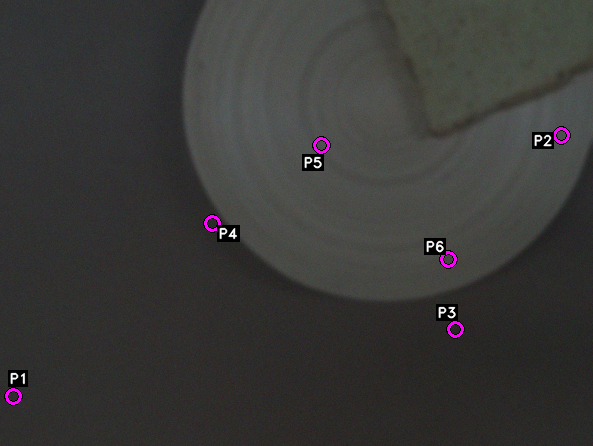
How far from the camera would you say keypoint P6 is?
around 62.0 cm

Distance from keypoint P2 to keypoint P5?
around 18.1 cm

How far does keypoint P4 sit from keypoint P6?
around 19.1 cm

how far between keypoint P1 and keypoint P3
around 37.6 cm

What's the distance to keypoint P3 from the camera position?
around 64.9 cm

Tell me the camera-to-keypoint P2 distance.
around 59.9 cm

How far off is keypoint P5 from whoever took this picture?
around 61.9 cm

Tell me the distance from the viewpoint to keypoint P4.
around 64.3 cm

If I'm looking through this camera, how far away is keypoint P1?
around 65.9 cm

